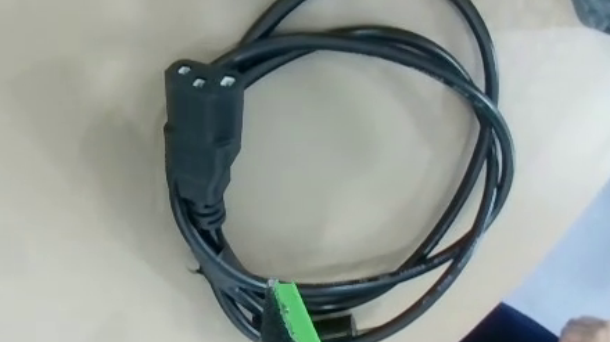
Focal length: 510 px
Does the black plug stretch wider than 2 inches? no
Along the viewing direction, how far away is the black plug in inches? 5.4 inches
